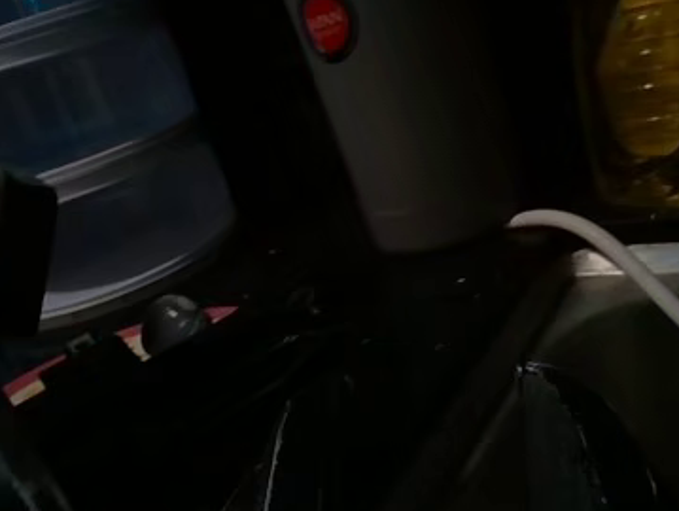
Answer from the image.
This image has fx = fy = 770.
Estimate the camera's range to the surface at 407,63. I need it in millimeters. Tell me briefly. The distance between the lens and the surface at 407,63 is 436 mm.
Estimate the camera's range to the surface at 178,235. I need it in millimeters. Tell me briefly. The distance between the lens and the surface at 178,235 is 605 mm.
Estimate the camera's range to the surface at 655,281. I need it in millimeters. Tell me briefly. The distance between the lens and the surface at 655,281 is 399 mm.
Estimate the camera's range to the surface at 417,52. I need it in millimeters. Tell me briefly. The distance between the lens and the surface at 417,52 is 434 mm.
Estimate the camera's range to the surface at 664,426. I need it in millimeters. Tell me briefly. The distance between the lens and the surface at 664,426 is 404 mm.
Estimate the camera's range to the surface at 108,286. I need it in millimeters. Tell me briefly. The distance between the lens and the surface at 108,286 is 593 mm.
